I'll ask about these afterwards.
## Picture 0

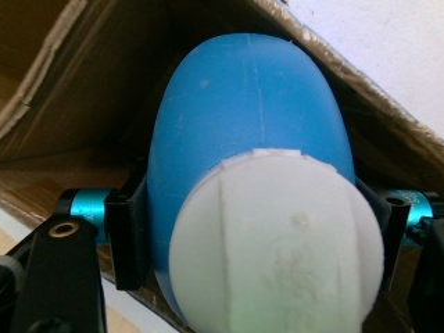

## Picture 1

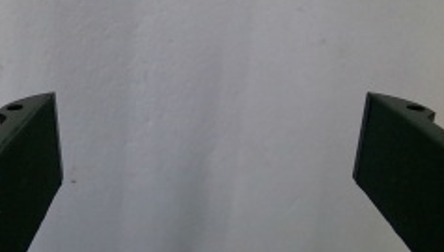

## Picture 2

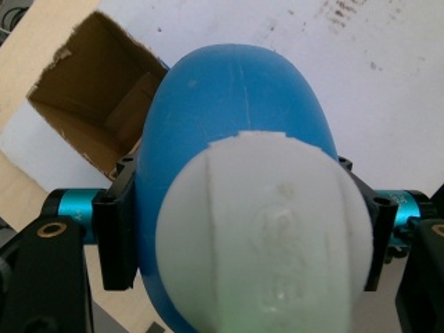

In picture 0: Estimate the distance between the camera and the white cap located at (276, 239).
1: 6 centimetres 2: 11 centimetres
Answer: 1
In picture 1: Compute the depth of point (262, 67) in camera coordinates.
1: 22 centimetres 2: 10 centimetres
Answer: 1
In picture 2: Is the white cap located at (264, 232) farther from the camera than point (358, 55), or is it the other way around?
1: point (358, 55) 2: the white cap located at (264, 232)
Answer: 1
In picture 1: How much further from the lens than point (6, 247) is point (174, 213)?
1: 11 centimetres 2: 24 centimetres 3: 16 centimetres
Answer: 3
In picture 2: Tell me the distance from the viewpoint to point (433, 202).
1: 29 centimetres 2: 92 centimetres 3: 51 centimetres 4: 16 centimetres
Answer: 3
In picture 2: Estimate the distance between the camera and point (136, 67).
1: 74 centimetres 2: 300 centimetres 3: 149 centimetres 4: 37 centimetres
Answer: 4
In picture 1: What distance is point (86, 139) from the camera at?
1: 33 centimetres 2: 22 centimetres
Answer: 2
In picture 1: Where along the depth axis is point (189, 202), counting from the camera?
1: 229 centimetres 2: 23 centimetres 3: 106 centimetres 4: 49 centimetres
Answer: 2
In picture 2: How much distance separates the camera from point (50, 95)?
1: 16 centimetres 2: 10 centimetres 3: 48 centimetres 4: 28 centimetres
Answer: 4
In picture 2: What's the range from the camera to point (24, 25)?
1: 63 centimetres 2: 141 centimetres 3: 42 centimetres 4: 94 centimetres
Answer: 3
